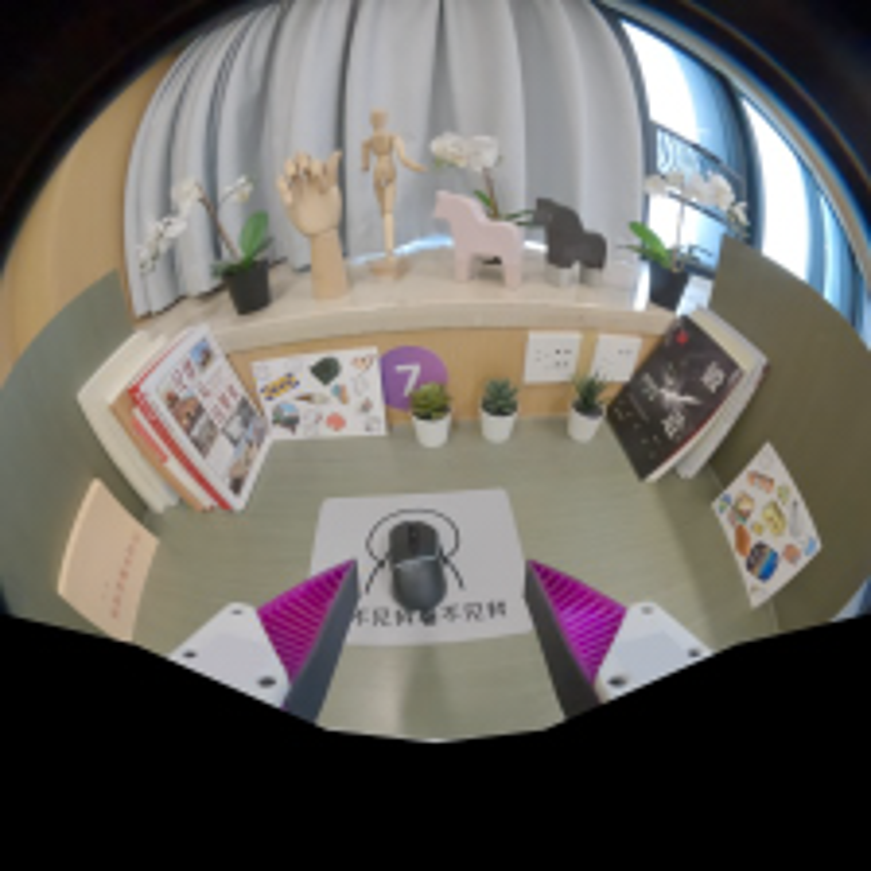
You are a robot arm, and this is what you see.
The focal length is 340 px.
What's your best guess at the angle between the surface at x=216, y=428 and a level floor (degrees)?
77
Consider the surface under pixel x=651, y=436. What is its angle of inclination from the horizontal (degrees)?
64
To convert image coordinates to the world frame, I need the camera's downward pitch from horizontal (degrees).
42
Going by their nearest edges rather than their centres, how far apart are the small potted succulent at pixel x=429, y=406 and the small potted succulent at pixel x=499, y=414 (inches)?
1.9
